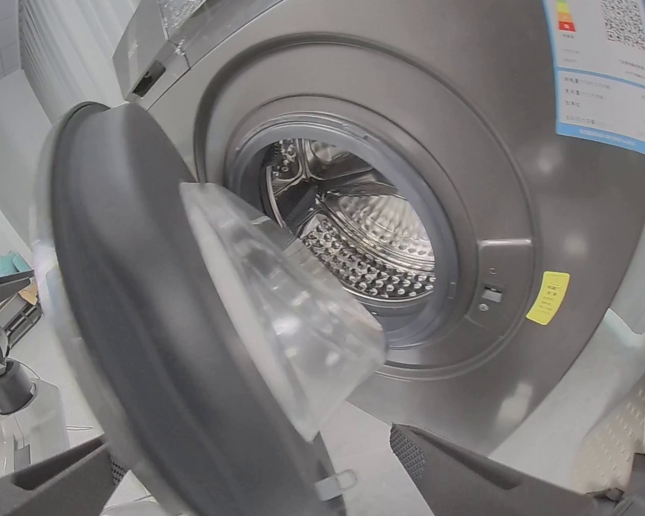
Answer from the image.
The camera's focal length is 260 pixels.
how much deeper in the frame is pixel (436,368) than pixel (293,126)
[1] 7 cm
[2] 4 cm
[1] 7 cm
Which is farther from the spot the photo was taken from, pixel (385,275) or pixel (466,395)?
[1] pixel (466,395)
[2] pixel (385,275)
[2] pixel (385,275)
Estimate the camera's range to pixel (496,338).
[1] 11 cm
[2] 47 cm
[3] 99 cm
[4] 23 cm
[4] 23 cm
what is distance between pixel (466,395) and pixel (450,281)
[1] 29 cm
[2] 17 cm
[2] 17 cm
Camera distance of pixel (442,369)?
[1] 43 cm
[2] 30 cm
[2] 30 cm
What's the length of the vector from pixel (442,369) to pixel (293,126)?
[1] 63 cm
[2] 31 cm
[2] 31 cm
what is distance of pixel (450,281) to the camera
[1] 44 cm
[2] 23 cm
[2] 23 cm
